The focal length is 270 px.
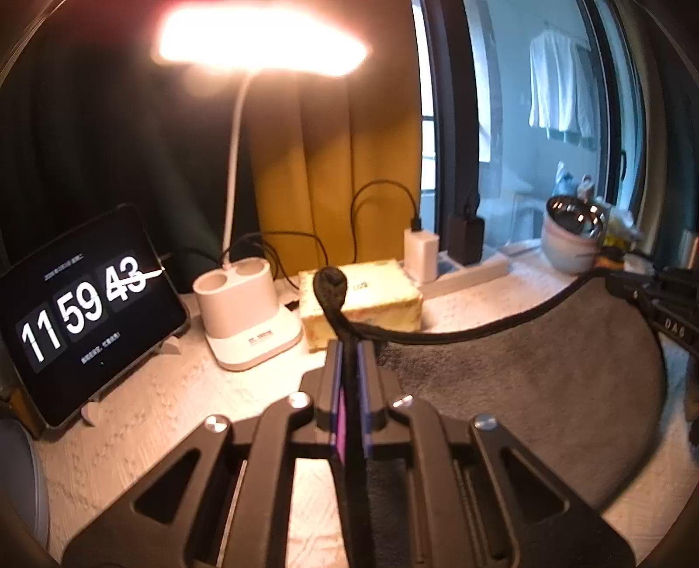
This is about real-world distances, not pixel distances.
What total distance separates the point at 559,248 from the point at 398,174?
28.0 cm

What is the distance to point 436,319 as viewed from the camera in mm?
297

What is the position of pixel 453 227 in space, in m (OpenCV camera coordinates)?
(0.148, -0.076, 0.348)

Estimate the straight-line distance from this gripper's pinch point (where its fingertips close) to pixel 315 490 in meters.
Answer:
0.108

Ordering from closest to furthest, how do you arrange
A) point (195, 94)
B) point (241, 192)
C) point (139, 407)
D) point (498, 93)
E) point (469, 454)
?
point (469, 454)
point (139, 407)
point (195, 94)
point (241, 192)
point (498, 93)

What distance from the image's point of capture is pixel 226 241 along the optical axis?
0.264 metres

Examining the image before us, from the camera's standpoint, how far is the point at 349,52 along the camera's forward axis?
0.488 feet

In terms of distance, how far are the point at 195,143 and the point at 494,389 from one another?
1.244 feet

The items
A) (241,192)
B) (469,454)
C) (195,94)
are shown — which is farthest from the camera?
(241,192)

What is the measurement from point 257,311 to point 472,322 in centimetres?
24.4

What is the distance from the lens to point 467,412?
129 mm

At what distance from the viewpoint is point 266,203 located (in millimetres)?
324

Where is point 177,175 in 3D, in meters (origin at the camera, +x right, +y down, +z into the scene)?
(-0.205, -0.129, 0.256)

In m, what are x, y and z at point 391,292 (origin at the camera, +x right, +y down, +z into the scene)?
(0.044, 0.010, 0.263)

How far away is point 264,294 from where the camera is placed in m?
0.285

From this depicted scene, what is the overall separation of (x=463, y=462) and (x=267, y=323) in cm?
26.3

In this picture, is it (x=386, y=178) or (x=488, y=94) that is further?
(x=488, y=94)

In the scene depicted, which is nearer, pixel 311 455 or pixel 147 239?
pixel 311 455

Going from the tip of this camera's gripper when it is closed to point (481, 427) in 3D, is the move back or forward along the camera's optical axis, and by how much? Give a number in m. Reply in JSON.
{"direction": "back", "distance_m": 0.068}

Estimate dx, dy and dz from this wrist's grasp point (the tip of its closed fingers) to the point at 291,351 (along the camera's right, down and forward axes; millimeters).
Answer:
(-58, 37, 137)

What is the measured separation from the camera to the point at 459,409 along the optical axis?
5.18 inches

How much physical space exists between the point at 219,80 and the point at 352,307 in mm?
312

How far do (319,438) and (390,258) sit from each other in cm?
34.3

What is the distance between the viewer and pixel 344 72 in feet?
0.560

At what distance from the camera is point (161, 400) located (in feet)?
0.656

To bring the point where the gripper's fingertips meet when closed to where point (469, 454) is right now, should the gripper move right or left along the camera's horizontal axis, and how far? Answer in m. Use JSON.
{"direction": "right", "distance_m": 0.035}

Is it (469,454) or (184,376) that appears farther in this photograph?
(184,376)
